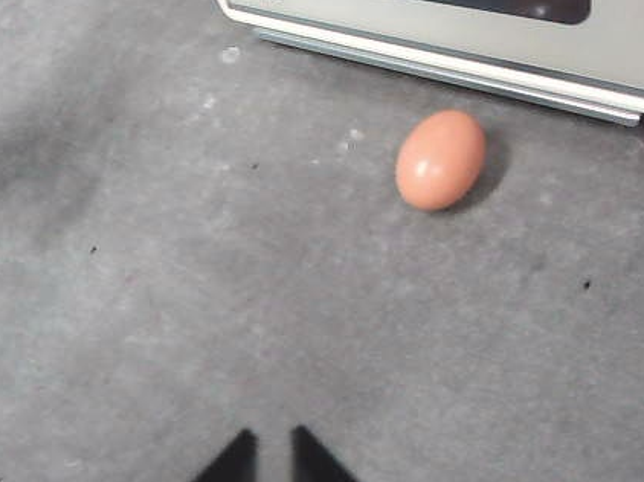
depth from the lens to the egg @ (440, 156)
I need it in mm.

~359 mm.

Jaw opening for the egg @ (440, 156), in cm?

~4.3 cm.

